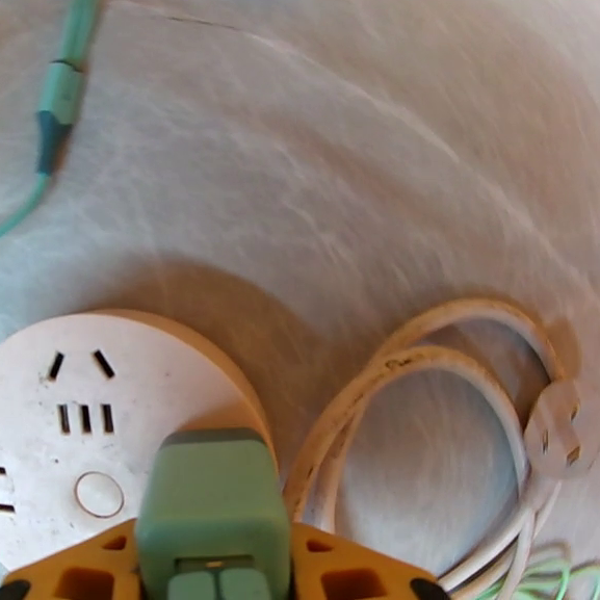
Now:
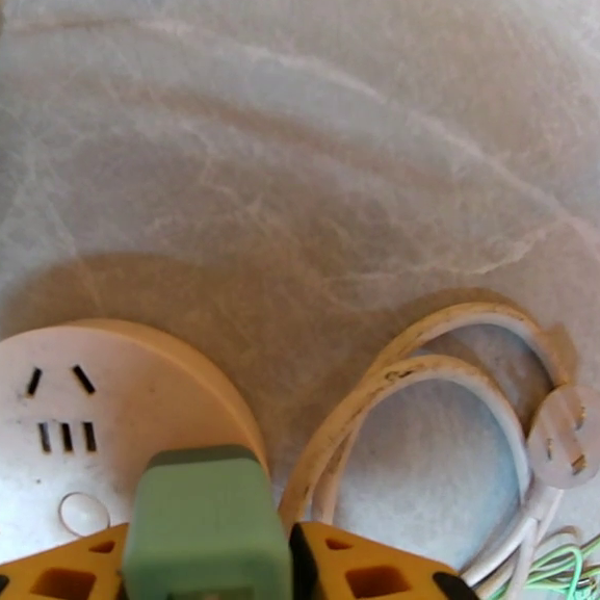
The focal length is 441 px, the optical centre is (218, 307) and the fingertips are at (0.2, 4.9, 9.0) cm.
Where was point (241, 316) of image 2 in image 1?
[298, 334]
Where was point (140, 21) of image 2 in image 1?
[248, 32]
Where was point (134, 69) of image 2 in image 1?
[237, 78]
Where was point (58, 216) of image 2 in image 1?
[140, 203]
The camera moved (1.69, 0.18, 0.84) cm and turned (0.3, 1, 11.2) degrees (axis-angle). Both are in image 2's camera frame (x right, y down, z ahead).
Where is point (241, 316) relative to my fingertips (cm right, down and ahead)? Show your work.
Same point in image 1: (298, 334)
Lens distortion: small
Corrected for the turn = (298, 334) rotated by (-0.3, -1, -11.2) degrees = (294, 321)
Parallax in x = 294 - 241 = 53 px
Pixels from centre = 294 - 218 = 76 px
Depth = (focal length * move right - pixels from centre * move ahead) / parallax = (441 * 1.69 - 76 * 0.84) / 53 = (745.29 - 63.84) / 53 = 681.45 / 53 = 12.9 cm
Right of the camera = (x - centre x) * depth / focal length = (241 - 218) * 12.9 / 441 = 0.7 cm
Down from the camera = (y - centre y) * depth / focal length = (316 - 307) * 12.9 / 441 = 0.3 cm
Offset = (right, down, depth) - fingertips = (0.7, 0.3, 12.9) - (0.2, 4.9, 9.0) = (0.5, -4.6, 3.9) cm
Between the fingers? no
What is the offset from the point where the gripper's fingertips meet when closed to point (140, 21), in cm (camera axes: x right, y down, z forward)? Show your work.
Same point in image 1: (248, 32)
Lens distortion: too large to triangulate
Depth ≈ 12.7 cm
Right of the camera ≈ -2.7 cm
Down from the camera ≈ -10.1 cm
Offset = (right, down, depth) - fingertips = (-2.7, -10.1, 12.7) - (0.2, 4.9, 9.0) = (-2.9, -15.0, 3.7) cm
Between the fingers? no
